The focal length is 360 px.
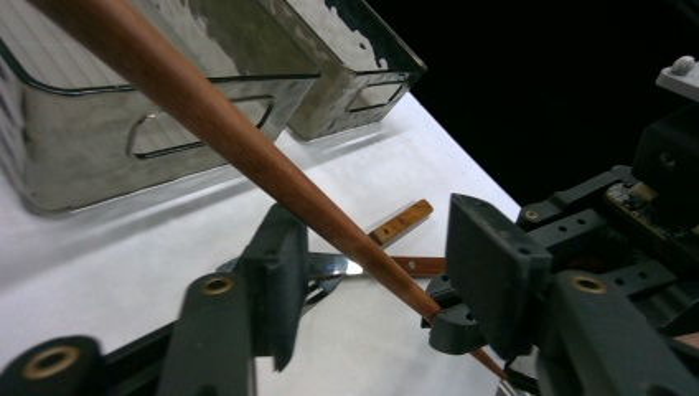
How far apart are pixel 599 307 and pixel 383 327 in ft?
0.613

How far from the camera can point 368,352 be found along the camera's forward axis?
0.216 m

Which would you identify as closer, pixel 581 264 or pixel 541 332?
pixel 541 332

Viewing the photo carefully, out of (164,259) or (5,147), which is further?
(164,259)

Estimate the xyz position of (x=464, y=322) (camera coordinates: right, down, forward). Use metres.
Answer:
(0.041, 0.044, 0.127)

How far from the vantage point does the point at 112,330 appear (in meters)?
0.150

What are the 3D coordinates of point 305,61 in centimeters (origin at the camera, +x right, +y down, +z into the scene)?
(-2.8, -8.8, 22.9)

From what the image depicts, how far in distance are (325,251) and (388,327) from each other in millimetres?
65

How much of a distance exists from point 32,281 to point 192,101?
149 millimetres

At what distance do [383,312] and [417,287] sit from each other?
132 mm

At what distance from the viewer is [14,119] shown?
0.128 metres

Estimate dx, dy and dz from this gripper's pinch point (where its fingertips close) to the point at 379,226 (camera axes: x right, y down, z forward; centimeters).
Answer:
(1.4, 1.4, 16.2)

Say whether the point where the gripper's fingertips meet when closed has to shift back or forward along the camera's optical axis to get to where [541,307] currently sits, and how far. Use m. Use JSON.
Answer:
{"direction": "back", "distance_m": 0.042}

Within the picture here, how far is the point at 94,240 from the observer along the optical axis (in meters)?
0.167

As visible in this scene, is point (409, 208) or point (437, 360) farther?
point (409, 208)

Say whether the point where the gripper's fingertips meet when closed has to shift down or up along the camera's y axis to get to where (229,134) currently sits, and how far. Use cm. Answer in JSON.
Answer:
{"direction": "up", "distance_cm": 1.8}

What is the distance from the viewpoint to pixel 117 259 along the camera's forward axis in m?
0.168

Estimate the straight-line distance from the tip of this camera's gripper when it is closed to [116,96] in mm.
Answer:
106

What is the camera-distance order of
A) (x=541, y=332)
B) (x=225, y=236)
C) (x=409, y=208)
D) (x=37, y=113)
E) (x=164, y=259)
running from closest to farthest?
(x=541, y=332), (x=37, y=113), (x=164, y=259), (x=225, y=236), (x=409, y=208)

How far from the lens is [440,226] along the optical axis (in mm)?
349

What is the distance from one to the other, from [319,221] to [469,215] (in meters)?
0.038

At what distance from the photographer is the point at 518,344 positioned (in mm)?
78

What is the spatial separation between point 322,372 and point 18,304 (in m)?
0.136

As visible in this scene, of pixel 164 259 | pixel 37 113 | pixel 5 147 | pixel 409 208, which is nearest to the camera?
pixel 37 113

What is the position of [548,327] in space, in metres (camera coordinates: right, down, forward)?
(0.039, 0.025, 0.069)

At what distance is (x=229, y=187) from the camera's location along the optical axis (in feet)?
0.760

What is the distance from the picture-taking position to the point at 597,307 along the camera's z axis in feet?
0.198
